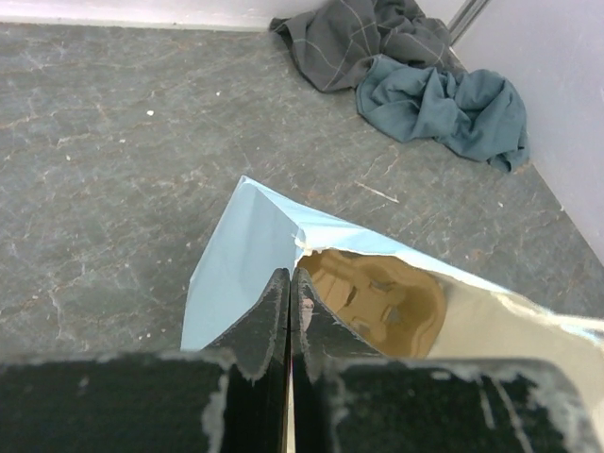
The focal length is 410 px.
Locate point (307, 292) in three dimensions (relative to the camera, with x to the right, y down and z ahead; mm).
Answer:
(1, 19, 117)

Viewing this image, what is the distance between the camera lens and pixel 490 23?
80.3 cm

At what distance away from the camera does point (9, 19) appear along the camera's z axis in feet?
1.564

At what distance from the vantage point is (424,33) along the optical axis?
0.709m

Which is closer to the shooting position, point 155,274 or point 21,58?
point 155,274

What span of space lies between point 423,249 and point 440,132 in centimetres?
20.1

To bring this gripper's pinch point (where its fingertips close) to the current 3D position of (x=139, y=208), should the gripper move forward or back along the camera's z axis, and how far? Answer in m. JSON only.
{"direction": "forward", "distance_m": 0.276}

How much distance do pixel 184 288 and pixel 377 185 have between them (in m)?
0.302

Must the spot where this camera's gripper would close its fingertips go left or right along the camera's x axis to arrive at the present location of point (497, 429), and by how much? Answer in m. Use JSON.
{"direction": "right", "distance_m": 0.018}

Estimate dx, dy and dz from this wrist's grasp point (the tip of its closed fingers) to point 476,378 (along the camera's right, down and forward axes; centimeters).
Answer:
(1.8, -0.7, -11.7)

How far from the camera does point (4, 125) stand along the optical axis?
0.413 metres

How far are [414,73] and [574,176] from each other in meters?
0.355

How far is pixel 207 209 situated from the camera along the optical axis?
0.455 meters

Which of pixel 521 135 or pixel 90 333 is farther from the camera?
pixel 521 135

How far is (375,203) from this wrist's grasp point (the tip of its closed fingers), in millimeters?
419

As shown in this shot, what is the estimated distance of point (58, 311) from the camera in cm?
35.2

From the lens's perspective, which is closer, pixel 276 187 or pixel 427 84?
pixel 276 187

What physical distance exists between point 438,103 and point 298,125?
226 millimetres

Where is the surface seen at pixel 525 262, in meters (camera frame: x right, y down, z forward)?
(0.331, 0.054, 0.608)

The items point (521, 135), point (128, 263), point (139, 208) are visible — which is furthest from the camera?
point (521, 135)

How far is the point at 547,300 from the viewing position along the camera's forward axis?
1.927 feet

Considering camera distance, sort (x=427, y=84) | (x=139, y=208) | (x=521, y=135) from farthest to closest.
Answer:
(x=521, y=135) → (x=427, y=84) → (x=139, y=208)

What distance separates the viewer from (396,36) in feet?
2.153

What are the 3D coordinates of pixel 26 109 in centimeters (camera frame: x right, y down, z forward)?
(-29.6, -12.5, 43.1)

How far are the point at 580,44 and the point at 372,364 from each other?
33.64 inches

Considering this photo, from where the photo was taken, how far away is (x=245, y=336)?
0.281ft

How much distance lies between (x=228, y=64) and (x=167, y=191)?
234 millimetres
